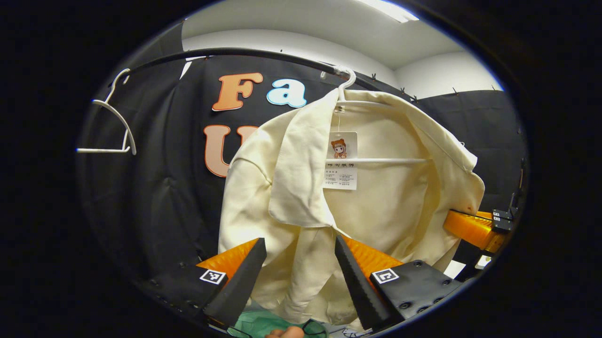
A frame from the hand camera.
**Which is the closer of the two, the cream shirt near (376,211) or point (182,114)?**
cream shirt near (376,211)

